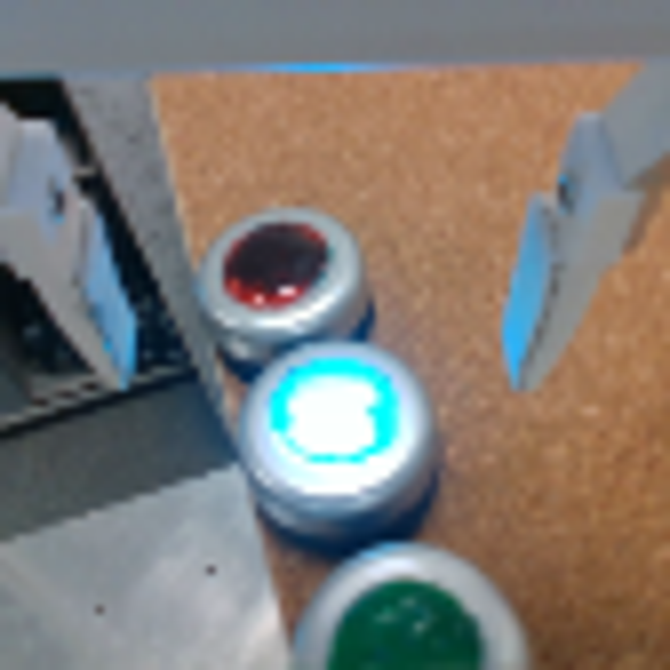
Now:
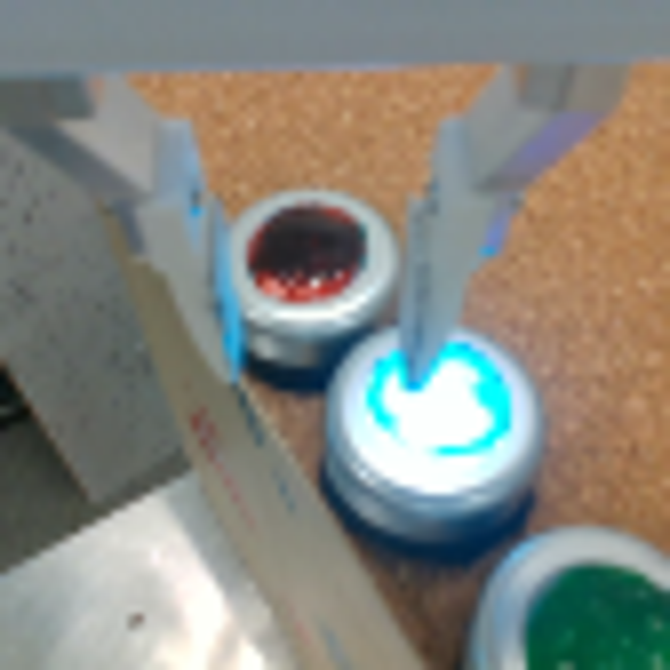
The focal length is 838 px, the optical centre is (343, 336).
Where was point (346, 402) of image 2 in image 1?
[258, 401]
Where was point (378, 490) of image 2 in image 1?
[261, 480]
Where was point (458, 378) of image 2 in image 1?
[357, 396]
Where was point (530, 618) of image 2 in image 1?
[344, 613]
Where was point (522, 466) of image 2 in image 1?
[391, 483]
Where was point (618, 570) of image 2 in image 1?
[436, 590]
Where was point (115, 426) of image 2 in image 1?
hidden
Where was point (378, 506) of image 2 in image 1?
[264, 494]
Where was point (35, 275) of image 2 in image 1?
hidden
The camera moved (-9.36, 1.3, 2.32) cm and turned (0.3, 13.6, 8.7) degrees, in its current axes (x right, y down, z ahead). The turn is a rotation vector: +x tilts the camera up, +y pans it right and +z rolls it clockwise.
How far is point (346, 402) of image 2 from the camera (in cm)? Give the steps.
In image 1: (258, 401)
Lens distortion: small
Without the rotation = (258, 401) rotated by (-0.3, -13.6, -8.7) degrees = (61, 437)
Parallax in x = 61 − 346 = -285 px
Pixels from centre = 61 − 343 = -282 px
Depth = (focal length × move right − pixels from centre × move ahead) / parallax = (838 × (-9.36) − (-282) × 2.32) / (-285) = (-7843.68 − (-654.24)) / (-285) = -7189.44 / (-285) = 25.2 cm
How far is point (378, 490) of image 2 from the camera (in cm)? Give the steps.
In image 1: (261, 480)
Lens distortion: small
Without the rotation = (261, 480) rotated by (-0.3, -13.6, -8.7) degrees = (77, 519)
Parallax in x = 77 − 378 = -301 px
Pixels from centre = 77 − 343 = -266 px
Depth = (focal length × move right − pixels from centre × move ahead) / parallax = (838 × (-9.36) − (-266) × 2.32) / (-301) = (-7843.68 − (-617.12)) / (-301) = -7226.56 / (-301) = 24.0 cm
